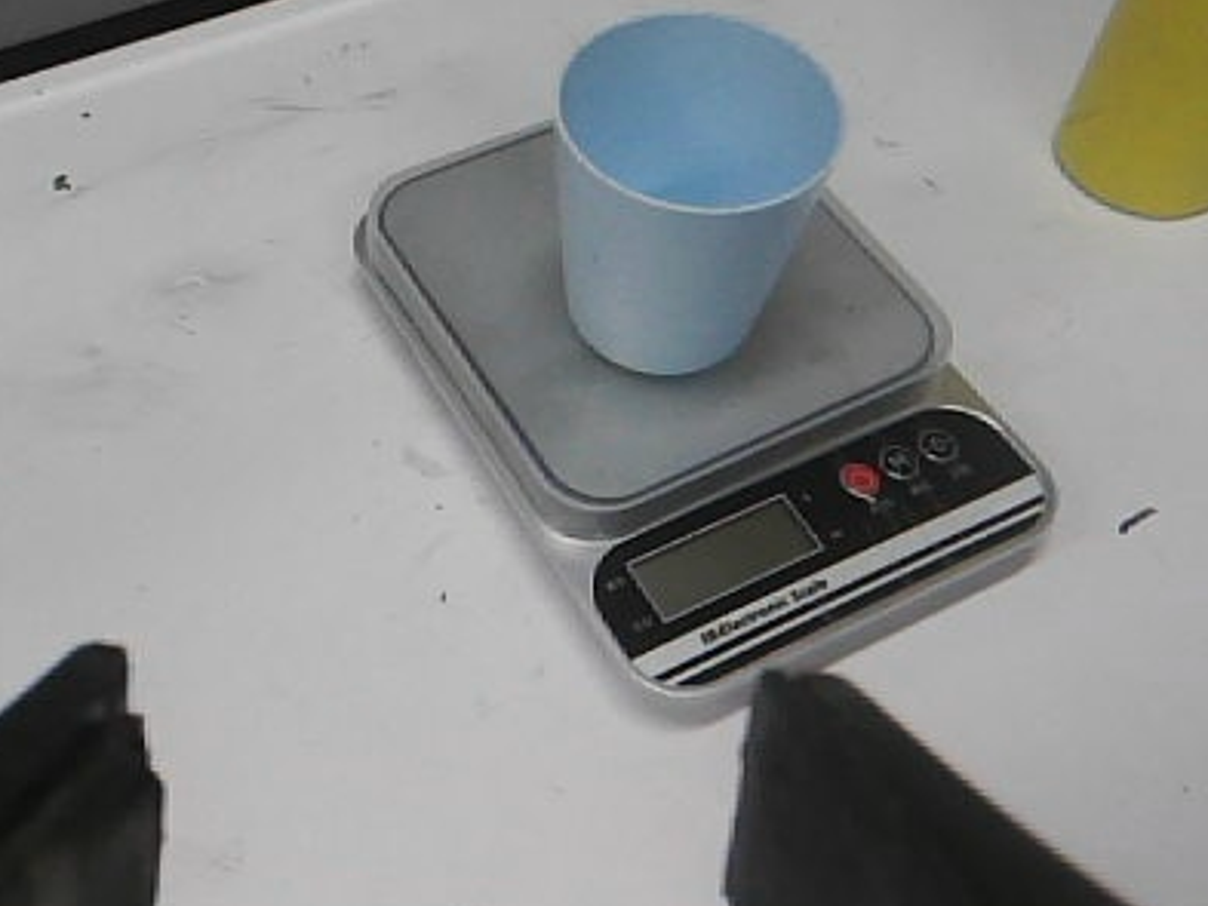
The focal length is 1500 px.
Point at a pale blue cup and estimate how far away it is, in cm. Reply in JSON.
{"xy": [699, 118], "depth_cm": 43.3}
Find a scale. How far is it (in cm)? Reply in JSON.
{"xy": [754, 514], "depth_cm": 43.4}
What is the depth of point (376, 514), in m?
0.457
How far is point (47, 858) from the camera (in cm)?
9.4
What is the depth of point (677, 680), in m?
0.403
